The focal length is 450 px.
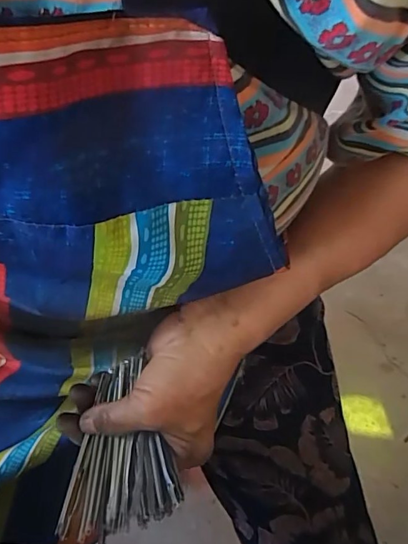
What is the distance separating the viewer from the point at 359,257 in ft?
1.039

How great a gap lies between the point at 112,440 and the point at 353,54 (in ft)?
0.851

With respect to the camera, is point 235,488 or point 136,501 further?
point 235,488

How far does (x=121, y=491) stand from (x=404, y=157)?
0.281m

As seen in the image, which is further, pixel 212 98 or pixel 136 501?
pixel 136 501

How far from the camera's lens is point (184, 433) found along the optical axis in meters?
0.286

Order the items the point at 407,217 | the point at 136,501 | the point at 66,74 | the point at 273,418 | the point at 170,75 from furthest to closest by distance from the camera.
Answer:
the point at 273,418 → the point at 407,217 → the point at 136,501 → the point at 170,75 → the point at 66,74

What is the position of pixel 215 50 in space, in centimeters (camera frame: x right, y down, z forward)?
(0.3, -8.0, 16.3)

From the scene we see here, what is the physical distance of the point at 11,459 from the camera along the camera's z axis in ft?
1.140

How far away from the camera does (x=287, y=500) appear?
1.320ft

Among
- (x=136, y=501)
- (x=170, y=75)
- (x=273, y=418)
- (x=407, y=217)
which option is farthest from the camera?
(x=273, y=418)

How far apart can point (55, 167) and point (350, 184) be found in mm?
231

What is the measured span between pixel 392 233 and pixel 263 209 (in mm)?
155

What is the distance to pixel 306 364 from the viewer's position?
42.5 centimetres

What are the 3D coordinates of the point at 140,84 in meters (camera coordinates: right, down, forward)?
(-0.024, -0.067, 0.158)

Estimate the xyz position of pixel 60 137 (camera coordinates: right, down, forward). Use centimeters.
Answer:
(-4.8, -4.4, 14.2)

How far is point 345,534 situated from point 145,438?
0.739ft

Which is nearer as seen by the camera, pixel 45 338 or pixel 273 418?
pixel 45 338

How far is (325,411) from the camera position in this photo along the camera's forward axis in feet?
1.395

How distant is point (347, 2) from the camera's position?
166 mm

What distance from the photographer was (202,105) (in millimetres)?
171

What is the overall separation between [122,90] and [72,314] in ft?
0.512

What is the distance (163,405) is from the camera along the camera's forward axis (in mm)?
269
